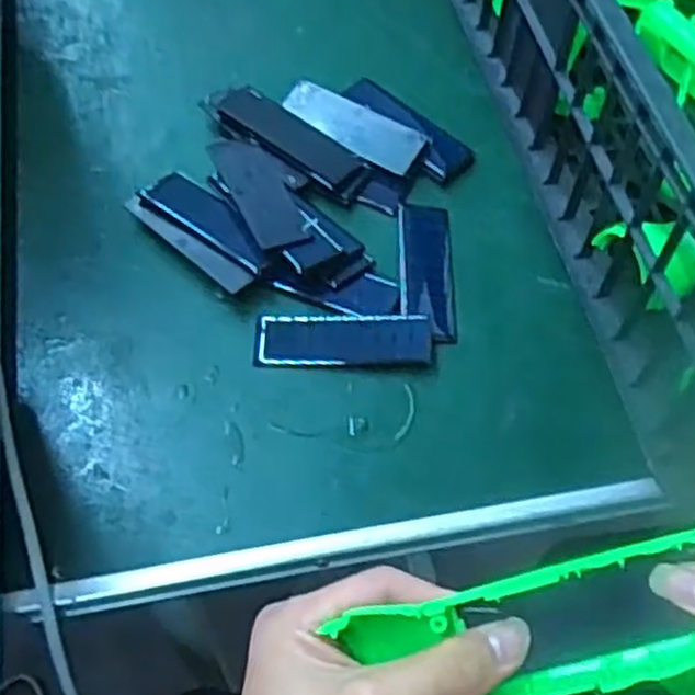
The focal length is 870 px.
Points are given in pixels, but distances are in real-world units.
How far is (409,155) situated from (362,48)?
0.12m

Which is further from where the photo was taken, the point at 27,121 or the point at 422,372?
the point at 27,121

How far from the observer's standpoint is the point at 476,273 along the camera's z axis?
0.49m

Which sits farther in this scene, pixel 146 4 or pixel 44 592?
pixel 146 4

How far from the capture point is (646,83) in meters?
0.37

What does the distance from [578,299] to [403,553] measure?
0.564ft

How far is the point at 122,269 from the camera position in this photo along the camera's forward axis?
490 mm

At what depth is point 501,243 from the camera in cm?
50.0

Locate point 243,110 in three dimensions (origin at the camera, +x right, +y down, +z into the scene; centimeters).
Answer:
(-6.3, -14.6, 54.0)

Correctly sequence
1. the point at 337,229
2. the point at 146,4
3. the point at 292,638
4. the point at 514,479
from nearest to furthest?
1. the point at 292,638
2. the point at 514,479
3. the point at 337,229
4. the point at 146,4

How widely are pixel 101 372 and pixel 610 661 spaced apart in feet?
0.94

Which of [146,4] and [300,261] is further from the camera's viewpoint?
[146,4]

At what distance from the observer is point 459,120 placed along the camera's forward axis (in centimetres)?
55.2

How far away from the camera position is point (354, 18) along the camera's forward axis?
2.021 feet

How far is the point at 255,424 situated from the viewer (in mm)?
436

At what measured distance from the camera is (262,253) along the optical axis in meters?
0.47

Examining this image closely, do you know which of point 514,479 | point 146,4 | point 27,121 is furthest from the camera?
point 146,4

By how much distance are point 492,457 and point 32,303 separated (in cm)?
25.9

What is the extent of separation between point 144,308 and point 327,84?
20.1 cm

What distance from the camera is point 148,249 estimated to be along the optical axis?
1.627 feet

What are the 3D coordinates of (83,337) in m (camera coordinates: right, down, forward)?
(-0.138, -0.005, 0.465)

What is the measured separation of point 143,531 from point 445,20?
1.351 feet

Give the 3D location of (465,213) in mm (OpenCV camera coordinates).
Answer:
(70, -80, 516)
